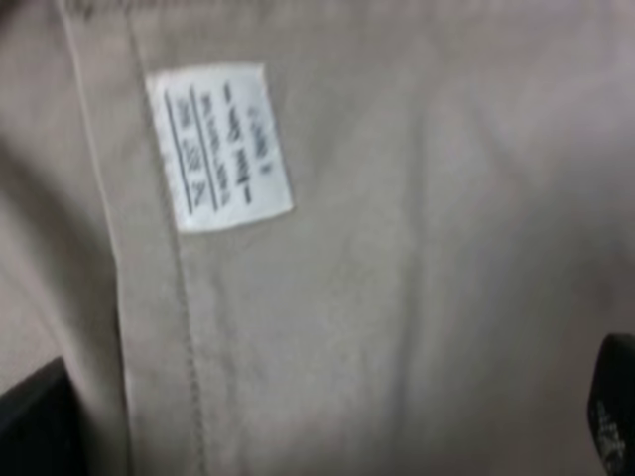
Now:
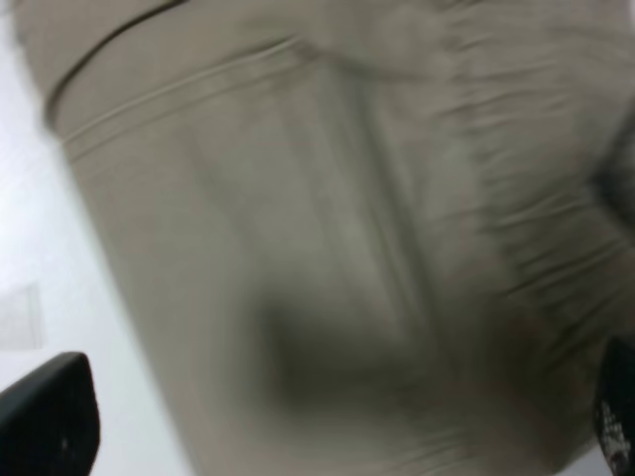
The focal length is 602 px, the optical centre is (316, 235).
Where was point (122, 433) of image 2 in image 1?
out of view
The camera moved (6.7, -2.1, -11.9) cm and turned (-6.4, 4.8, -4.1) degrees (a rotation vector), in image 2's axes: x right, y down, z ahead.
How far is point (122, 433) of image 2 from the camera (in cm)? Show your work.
Same point in image 1: out of view, so can't triangulate
Depth ≈ 24.9 cm
